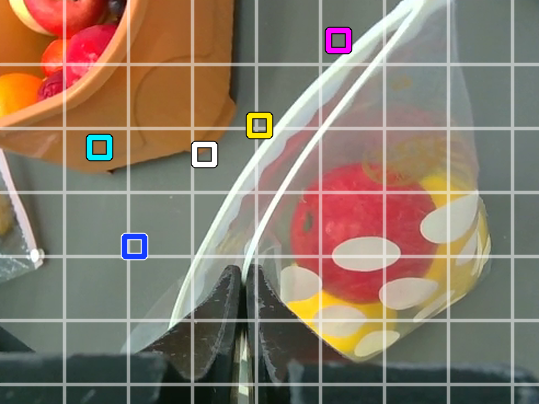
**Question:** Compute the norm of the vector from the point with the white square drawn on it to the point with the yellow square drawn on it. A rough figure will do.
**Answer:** 3 inches

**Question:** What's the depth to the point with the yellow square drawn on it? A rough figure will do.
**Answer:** 17 inches

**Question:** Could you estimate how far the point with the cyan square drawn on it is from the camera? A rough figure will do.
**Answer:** 16 inches

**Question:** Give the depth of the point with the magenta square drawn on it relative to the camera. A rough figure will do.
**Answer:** 16 inches

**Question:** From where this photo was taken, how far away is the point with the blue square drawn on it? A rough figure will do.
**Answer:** 19 inches

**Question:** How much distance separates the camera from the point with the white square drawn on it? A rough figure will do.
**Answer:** 18 inches

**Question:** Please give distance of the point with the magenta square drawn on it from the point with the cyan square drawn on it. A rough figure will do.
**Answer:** 10 inches

